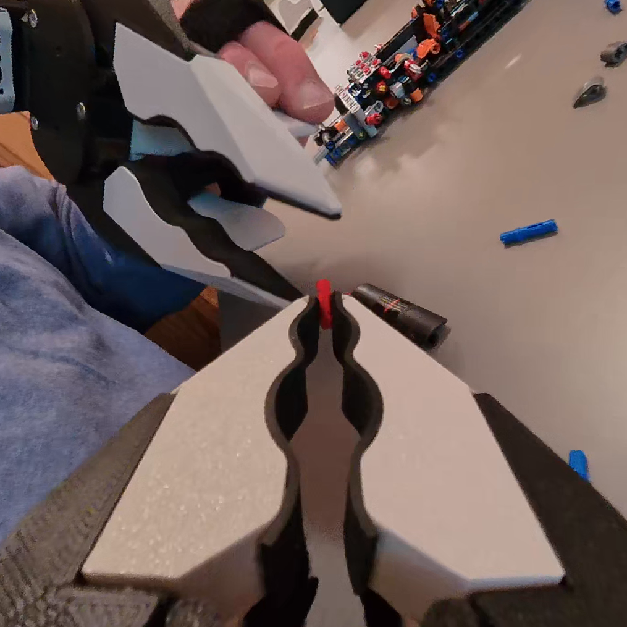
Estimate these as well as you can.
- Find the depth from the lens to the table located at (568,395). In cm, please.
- The table located at (568,395) sits about 16.6 centimeters away.
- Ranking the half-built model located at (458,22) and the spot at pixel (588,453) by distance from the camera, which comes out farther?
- The half-built model located at (458,22) is further away.
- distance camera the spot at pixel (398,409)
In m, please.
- 0.089 meters.
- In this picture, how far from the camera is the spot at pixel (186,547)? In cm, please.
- It's about 6.5 centimeters away.
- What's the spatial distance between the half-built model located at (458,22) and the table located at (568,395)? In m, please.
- approx 0.315 meters
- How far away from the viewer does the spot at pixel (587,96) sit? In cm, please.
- Approximately 25.2 centimeters.
